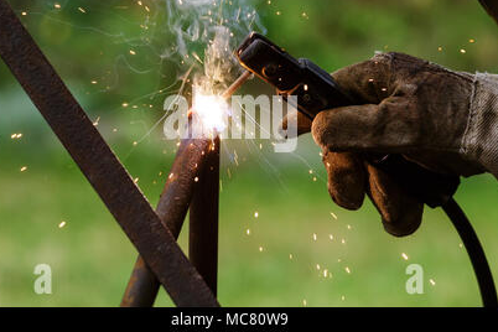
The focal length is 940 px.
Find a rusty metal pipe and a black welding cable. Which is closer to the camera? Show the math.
Rusty metal pipe: at (170, 214), depth ≈ 78.7 cm
Black welding cable: at (473, 253), depth ≈ 87.9 cm
Comparison: 78.7 < 87.9
Answer: rusty metal pipe
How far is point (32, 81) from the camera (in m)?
0.697
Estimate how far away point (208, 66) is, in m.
0.989
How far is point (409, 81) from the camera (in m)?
0.808
